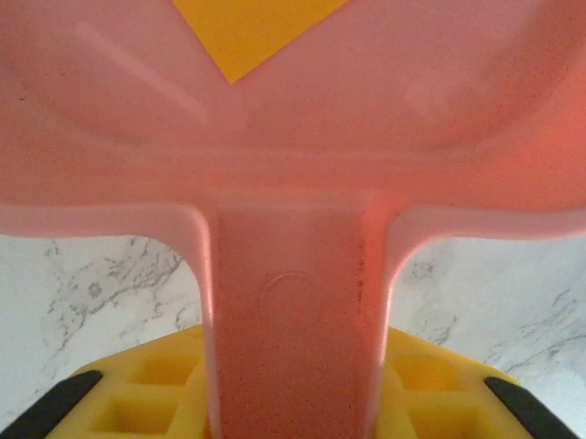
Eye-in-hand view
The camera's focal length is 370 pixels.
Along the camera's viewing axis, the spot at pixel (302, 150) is 8.0 centimeters out.
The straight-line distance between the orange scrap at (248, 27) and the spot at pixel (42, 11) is 4.2 centimeters.
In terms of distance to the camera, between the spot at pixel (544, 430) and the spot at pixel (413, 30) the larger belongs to the spot at pixel (413, 30).
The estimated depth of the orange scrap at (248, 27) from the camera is 7.7 centimeters.
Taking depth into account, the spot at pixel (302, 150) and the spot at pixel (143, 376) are 5.4 centimeters apart.
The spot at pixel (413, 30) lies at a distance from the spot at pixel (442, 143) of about 2.4 centimeters.
